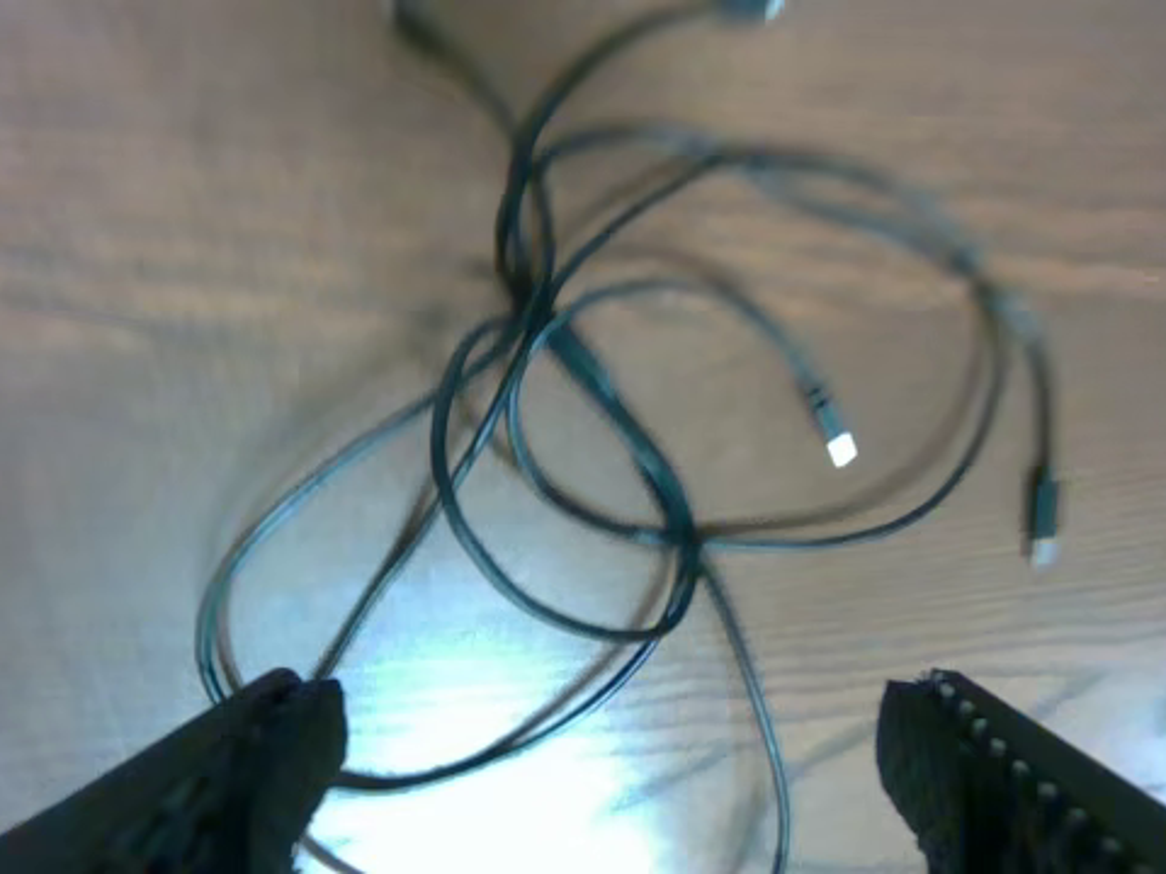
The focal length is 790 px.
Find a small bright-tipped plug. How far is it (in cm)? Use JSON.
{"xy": [1043, 484], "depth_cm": 37.0}
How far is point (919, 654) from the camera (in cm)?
36.0
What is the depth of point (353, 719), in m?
0.295
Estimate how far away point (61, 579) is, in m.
0.267
